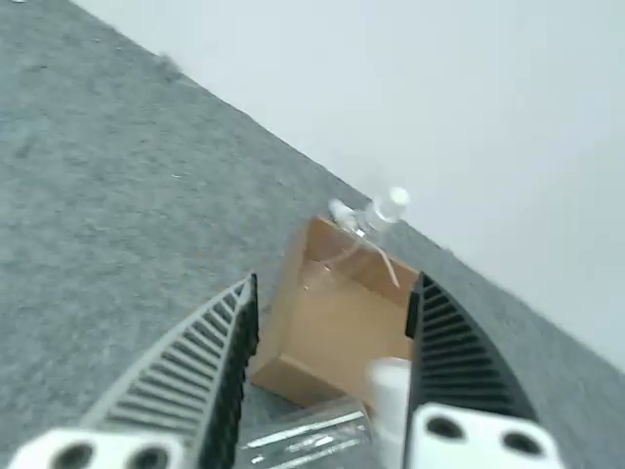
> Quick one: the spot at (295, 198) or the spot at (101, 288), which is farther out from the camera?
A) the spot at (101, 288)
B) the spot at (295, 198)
B) the spot at (295, 198)
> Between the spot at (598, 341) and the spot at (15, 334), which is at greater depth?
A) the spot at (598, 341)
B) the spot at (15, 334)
A) the spot at (598, 341)
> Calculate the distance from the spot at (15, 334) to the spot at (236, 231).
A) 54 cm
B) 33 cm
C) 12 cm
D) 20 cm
D) 20 cm
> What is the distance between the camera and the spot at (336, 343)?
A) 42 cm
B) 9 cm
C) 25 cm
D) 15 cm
A) 42 cm
